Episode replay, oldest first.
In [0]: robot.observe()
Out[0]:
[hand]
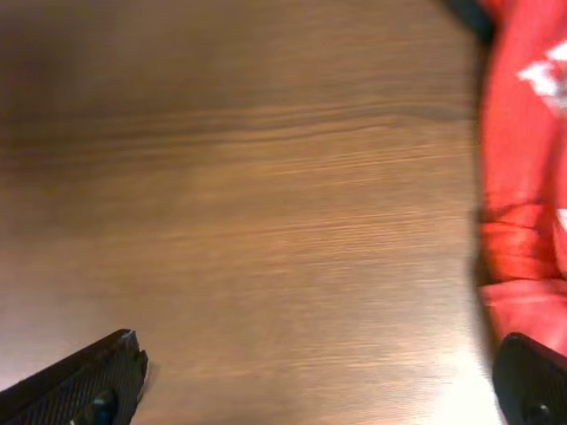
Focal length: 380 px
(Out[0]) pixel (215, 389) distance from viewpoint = 30.3 centimetres
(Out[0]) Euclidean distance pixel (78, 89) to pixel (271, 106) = 16.4 centimetres
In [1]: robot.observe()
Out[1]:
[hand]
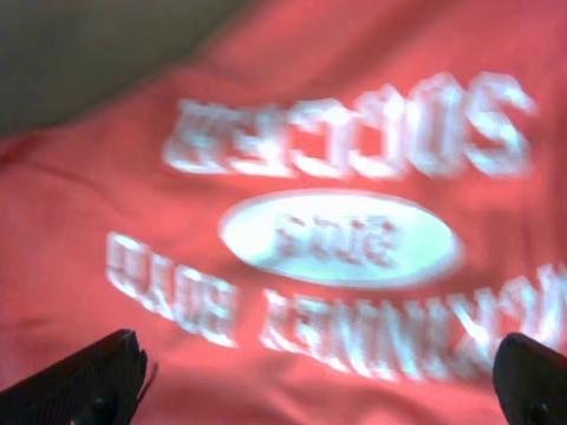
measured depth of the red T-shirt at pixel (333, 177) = 24.2 centimetres
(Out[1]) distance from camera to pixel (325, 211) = 24.3 centimetres
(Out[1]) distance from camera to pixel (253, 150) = 25.7 centimetres
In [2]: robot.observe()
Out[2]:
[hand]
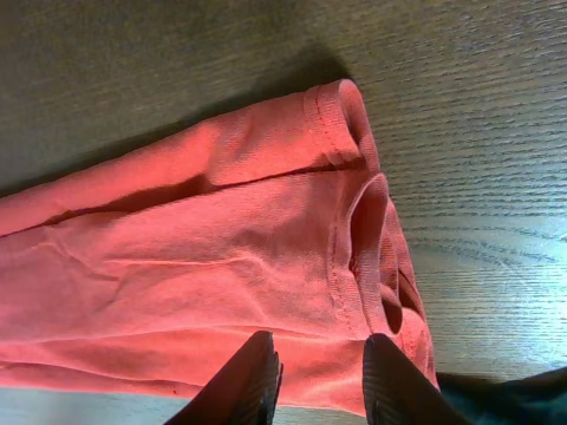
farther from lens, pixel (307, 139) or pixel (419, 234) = pixel (419, 234)
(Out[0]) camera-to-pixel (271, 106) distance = 31.5 centimetres
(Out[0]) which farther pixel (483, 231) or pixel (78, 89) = pixel (78, 89)
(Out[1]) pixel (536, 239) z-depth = 20.1 centimetres
